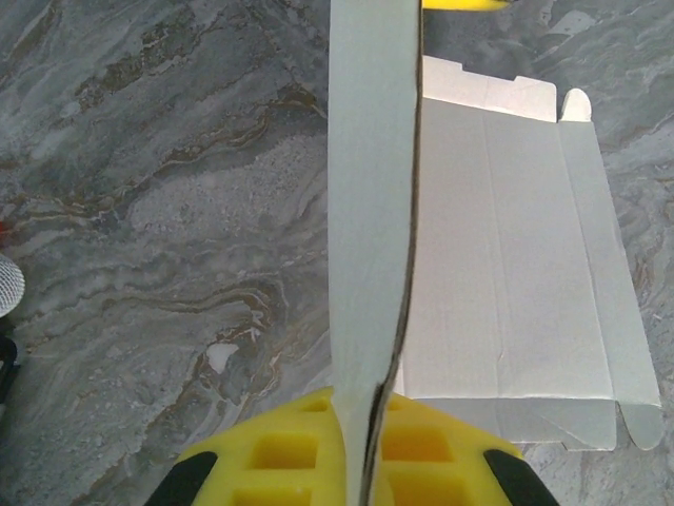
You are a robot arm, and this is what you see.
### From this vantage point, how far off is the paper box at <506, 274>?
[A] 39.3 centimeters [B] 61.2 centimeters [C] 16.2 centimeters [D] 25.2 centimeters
D

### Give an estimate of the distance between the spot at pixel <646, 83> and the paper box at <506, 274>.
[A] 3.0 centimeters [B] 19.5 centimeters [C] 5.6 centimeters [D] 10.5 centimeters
B

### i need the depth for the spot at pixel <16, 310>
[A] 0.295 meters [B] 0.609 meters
A

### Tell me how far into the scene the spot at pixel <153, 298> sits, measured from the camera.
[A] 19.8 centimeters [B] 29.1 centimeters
B

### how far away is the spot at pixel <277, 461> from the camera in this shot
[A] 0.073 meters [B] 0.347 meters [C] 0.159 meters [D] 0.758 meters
A

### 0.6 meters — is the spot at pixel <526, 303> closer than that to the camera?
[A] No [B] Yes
B

